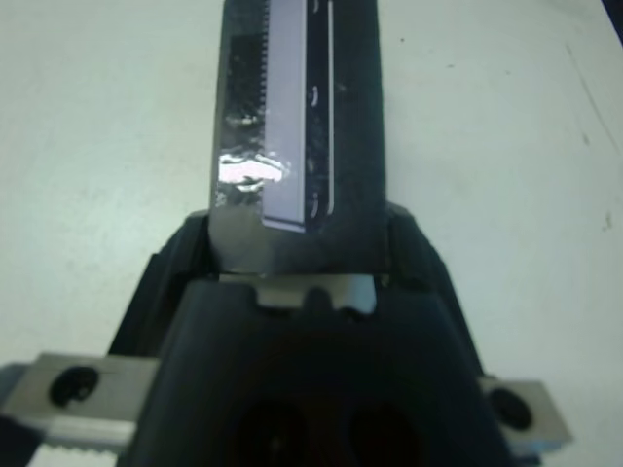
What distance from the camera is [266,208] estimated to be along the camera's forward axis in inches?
3.58

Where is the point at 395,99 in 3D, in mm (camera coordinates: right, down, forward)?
(52, -70, 147)

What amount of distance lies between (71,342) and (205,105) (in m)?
0.107

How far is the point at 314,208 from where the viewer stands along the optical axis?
0.296ft

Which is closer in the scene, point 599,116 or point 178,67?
point 178,67

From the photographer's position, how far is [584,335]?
0.404 feet

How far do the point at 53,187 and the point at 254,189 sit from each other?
0.084m

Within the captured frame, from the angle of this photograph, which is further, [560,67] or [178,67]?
[560,67]

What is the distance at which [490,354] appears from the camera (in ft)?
0.375

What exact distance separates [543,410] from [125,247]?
125 mm

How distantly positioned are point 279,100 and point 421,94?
9.2 cm

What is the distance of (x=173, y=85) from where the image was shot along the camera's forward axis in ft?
0.432

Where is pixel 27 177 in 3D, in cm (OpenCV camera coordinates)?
(-10.6, -2.3, 11.3)

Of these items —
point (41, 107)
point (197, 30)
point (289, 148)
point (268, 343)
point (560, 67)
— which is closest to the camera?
point (268, 343)

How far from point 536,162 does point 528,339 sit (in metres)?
0.090

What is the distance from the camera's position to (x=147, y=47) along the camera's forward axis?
137mm

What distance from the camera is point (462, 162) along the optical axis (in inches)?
5.53

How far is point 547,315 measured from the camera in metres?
0.123

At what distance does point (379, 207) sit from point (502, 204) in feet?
0.283

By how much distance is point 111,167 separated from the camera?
117 mm

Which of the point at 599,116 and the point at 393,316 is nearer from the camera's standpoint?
the point at 393,316

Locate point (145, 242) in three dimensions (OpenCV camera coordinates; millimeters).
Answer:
(-56, 3, 109)

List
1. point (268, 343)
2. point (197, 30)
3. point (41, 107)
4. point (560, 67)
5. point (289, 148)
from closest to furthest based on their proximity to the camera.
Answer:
point (268, 343) < point (289, 148) < point (41, 107) < point (197, 30) < point (560, 67)
